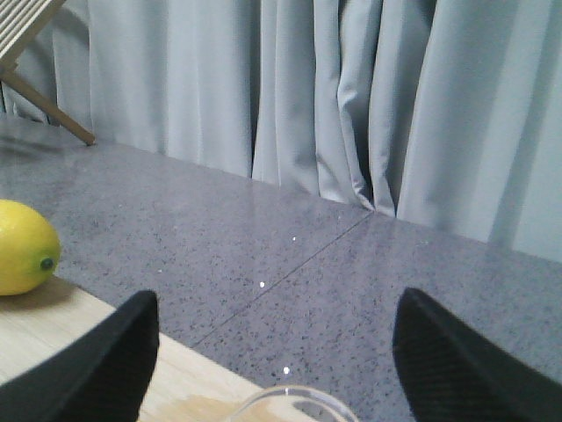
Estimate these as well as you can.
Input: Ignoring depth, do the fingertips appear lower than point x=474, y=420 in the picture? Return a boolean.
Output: False.
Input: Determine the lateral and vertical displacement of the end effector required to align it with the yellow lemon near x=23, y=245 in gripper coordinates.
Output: To center the yellow lemon near x=23, y=245 on the tool axis, the gripper moves 16.6 centimeters left and 5.4 centimeters down.
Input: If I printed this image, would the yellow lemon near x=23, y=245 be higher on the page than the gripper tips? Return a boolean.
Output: True.
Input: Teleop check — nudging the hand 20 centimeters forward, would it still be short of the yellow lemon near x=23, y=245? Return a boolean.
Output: false
